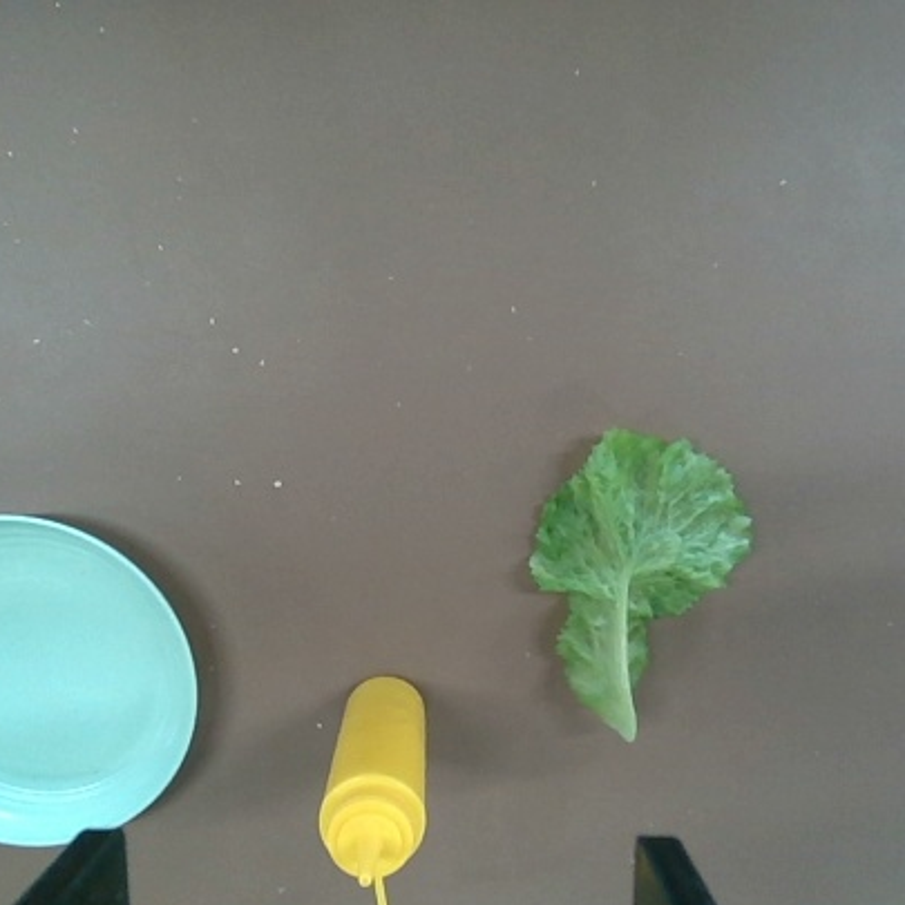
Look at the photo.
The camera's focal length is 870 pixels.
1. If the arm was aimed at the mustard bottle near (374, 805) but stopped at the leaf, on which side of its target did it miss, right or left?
right
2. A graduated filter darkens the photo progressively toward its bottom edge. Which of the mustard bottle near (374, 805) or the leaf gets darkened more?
the mustard bottle
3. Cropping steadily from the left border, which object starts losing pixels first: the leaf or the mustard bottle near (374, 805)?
the mustard bottle
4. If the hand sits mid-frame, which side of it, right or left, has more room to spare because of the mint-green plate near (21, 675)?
right
